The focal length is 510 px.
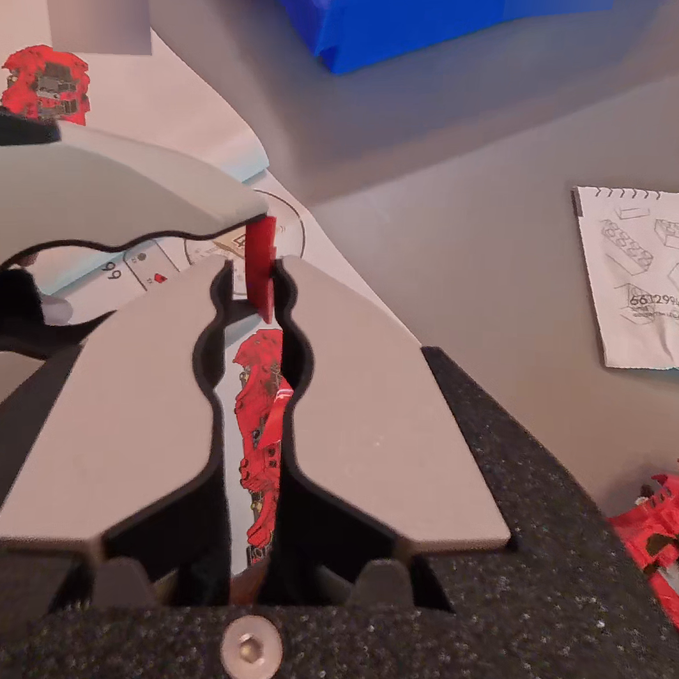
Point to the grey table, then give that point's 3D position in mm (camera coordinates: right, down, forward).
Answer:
(444, 146), at (52, -103, 272)

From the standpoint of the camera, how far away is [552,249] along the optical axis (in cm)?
26.6

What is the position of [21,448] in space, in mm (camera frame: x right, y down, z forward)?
(-46, 15, 70)

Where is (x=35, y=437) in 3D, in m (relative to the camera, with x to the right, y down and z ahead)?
(-0.045, 0.014, 0.071)

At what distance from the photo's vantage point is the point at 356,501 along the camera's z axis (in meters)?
0.071

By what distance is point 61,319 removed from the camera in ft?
0.665

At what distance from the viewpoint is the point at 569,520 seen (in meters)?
0.073

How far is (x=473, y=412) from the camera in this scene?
8.6 cm

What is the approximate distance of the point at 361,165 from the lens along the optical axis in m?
0.260

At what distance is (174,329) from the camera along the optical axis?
0.095 metres

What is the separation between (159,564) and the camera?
0.072 m
